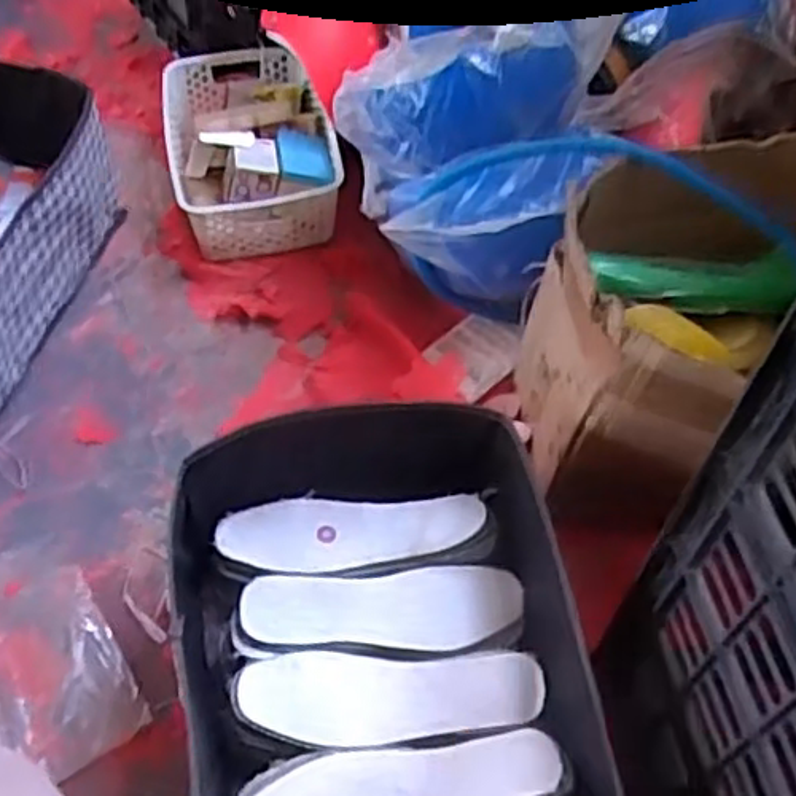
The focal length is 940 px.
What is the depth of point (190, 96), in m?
1.127
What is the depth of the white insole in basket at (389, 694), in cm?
69.0
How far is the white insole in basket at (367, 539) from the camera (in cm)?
77.8
